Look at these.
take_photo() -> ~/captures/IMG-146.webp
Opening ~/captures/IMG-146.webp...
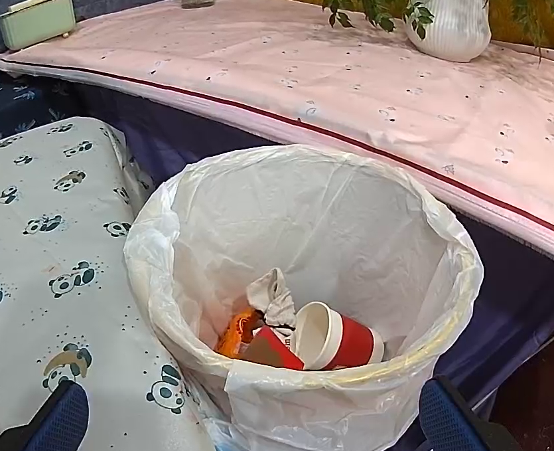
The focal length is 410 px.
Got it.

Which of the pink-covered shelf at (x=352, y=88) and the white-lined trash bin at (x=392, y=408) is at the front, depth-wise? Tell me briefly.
The white-lined trash bin, I think.
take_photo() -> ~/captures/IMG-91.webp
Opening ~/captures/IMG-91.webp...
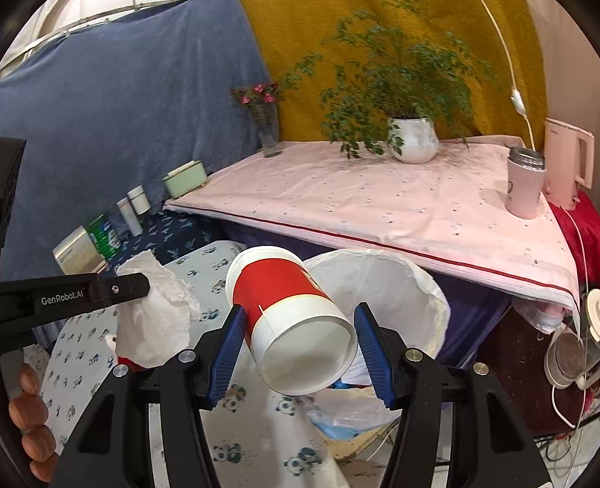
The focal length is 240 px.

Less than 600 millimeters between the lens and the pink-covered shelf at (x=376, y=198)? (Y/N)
Y
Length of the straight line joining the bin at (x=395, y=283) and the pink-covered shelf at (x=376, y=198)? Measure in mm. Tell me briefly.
Around 205 millimeters, point to point.
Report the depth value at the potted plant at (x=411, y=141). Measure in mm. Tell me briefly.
574 millimeters.
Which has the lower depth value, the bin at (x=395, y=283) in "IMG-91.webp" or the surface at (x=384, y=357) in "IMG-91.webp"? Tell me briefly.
The surface at (x=384, y=357) in "IMG-91.webp", by the look of it.
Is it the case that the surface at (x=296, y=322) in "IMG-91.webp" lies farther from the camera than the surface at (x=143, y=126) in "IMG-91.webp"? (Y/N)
N
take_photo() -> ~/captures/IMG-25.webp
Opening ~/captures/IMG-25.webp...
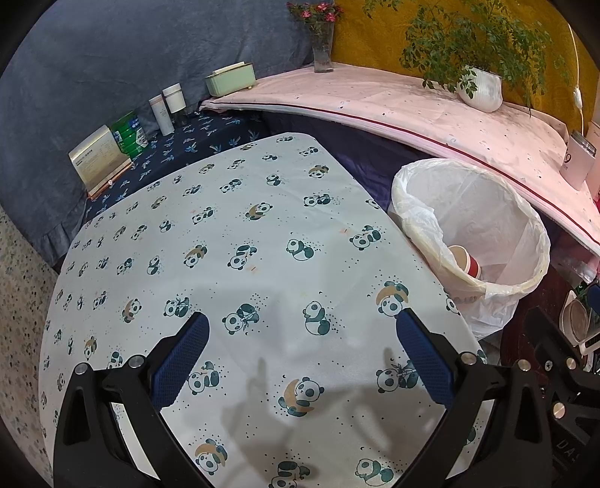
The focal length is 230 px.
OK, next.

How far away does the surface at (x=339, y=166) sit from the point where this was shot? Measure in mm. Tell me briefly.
It's about 352 millimeters away.
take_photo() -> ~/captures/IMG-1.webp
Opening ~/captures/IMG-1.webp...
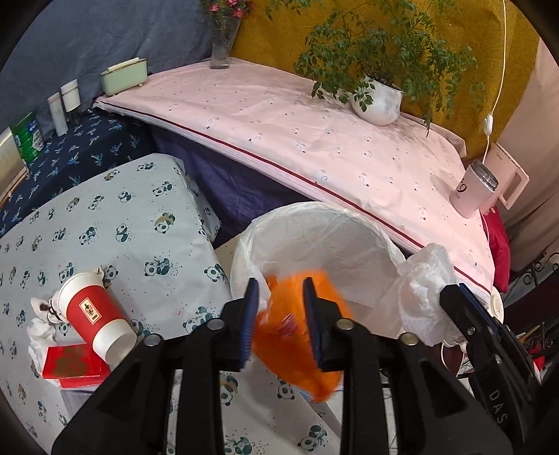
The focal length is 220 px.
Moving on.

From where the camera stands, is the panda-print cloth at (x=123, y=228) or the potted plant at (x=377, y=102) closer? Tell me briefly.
The panda-print cloth is nearer the lens.
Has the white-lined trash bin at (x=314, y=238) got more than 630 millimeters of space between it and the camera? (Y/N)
N
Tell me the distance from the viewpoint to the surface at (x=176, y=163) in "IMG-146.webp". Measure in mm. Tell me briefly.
Maybe 818 millimeters.
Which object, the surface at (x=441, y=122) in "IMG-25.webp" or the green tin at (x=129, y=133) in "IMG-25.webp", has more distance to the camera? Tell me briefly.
The green tin at (x=129, y=133) in "IMG-25.webp" is further.
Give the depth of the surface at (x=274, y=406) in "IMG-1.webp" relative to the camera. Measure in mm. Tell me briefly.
The camera is 160 millimeters from the surface at (x=274, y=406) in "IMG-1.webp".
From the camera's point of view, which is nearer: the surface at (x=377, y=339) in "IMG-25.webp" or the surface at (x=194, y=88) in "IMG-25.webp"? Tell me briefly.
Should be the surface at (x=377, y=339) in "IMG-25.webp".
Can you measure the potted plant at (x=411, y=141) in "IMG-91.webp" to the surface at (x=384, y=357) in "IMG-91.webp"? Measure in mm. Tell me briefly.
My estimate is 660 millimeters.
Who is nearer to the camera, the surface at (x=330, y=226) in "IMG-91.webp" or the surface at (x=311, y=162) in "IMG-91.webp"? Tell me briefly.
The surface at (x=330, y=226) in "IMG-91.webp" is in front.
